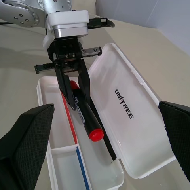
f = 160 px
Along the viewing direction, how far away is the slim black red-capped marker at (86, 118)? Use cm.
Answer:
18.9
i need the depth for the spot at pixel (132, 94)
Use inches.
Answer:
8.1
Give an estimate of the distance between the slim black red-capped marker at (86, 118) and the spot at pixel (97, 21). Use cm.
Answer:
14.6
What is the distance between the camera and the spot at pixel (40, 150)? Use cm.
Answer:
7.8
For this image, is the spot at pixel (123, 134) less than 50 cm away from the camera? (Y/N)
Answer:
Y.
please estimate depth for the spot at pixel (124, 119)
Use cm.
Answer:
21.4
